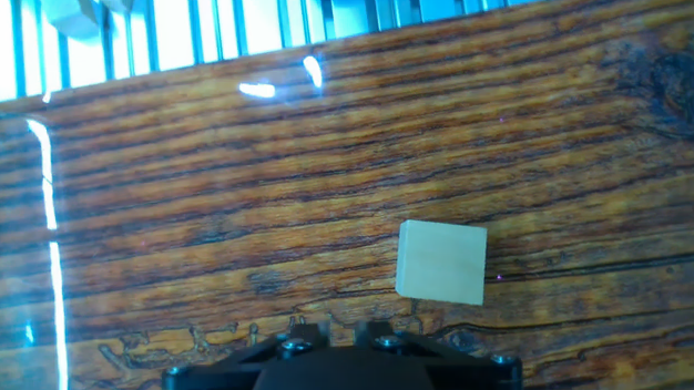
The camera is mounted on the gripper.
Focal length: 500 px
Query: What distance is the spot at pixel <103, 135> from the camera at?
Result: About 445mm
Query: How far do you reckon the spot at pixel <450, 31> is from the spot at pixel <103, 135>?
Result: About 323mm
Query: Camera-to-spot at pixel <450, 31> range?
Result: About 452mm
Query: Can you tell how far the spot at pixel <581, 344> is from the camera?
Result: About 427mm
